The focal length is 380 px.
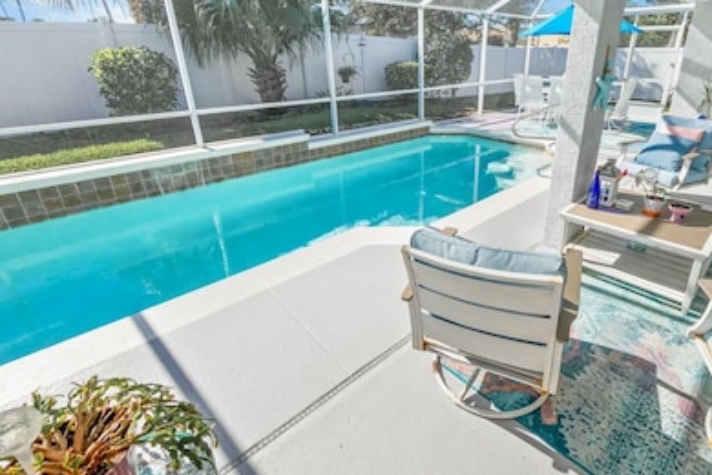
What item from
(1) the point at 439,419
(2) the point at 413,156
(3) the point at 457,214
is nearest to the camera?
(1) the point at 439,419

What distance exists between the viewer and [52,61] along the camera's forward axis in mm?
7220

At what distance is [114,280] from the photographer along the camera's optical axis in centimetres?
416

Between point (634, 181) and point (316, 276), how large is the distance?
3087mm

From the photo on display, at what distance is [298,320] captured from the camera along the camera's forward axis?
2.50 metres

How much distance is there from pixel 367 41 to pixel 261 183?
17.2 ft

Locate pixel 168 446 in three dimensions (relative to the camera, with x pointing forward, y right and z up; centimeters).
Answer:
(106, -41, -47)

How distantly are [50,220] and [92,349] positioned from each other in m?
3.61

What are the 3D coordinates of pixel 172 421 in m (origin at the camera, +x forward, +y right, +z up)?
(1.10, -0.42, -0.44)

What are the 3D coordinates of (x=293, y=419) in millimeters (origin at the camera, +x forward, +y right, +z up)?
(1914, -237, -800)

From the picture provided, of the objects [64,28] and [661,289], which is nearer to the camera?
[661,289]

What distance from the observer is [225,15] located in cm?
660

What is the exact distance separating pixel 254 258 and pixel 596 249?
3383mm

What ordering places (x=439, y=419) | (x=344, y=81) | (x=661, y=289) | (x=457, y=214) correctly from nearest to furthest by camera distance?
(x=439, y=419)
(x=661, y=289)
(x=457, y=214)
(x=344, y=81)

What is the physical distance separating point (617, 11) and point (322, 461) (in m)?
3.29

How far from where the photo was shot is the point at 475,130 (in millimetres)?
7029

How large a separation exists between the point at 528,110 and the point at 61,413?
8849 millimetres

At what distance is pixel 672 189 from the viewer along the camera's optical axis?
341cm

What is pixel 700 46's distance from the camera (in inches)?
162

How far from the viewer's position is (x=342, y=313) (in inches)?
99.3

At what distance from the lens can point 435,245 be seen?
59.2 inches

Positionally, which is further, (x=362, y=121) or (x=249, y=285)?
(x=362, y=121)

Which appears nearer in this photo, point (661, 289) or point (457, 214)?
point (661, 289)
